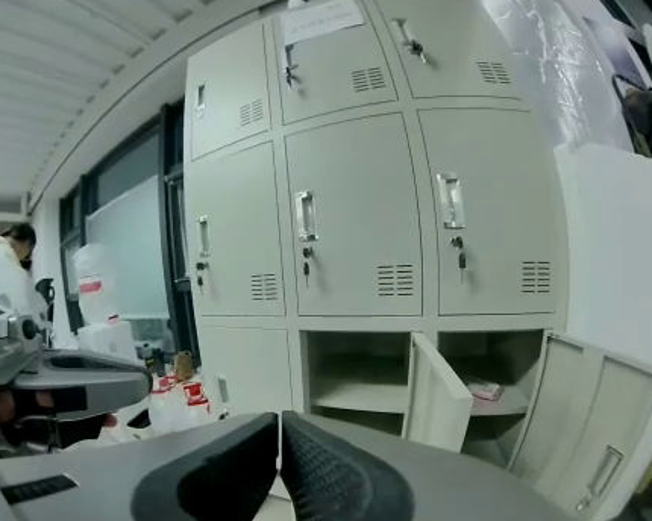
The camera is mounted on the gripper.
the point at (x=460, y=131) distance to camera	45.0 centimetres
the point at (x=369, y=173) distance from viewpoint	48.9 centimetres
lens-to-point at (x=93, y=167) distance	191.4 centimetres
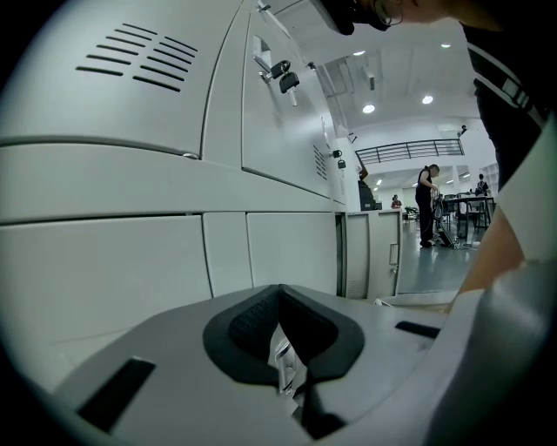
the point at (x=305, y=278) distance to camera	16.7 centimetres
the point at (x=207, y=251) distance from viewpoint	6.7 centimetres
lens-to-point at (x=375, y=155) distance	520.2 centimetres
